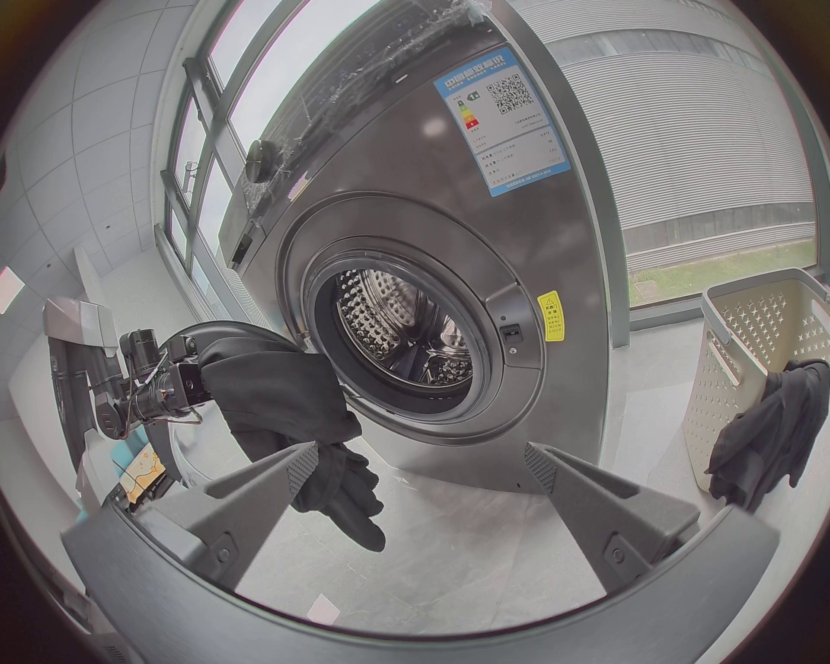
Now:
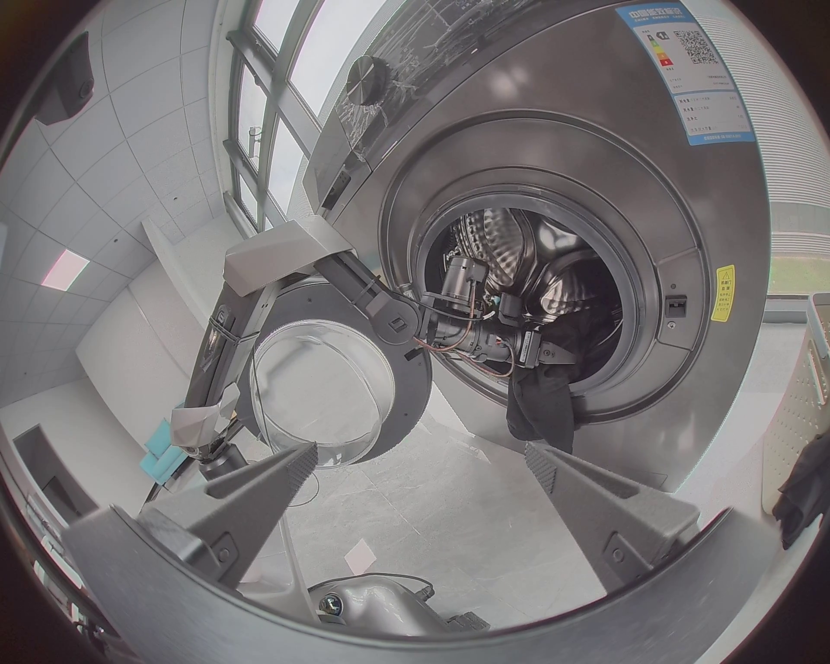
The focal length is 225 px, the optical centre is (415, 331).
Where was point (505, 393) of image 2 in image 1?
[403, 424]
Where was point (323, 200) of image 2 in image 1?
[232, 256]
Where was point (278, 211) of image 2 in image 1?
[206, 250]
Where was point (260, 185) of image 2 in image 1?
[190, 221]
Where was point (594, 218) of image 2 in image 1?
[423, 271]
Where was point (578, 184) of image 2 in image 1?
[406, 246]
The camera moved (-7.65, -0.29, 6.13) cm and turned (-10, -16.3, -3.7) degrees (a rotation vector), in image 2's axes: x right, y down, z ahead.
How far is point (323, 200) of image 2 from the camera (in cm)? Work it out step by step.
Match in image 1: (232, 256)
Lens distortion: too large to triangulate
Estimated depth ≈ 35.6 cm
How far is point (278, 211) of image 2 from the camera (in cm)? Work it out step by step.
Match in image 1: (206, 250)
Lens distortion: too large to triangulate
Estimated depth ≈ 213.9 cm
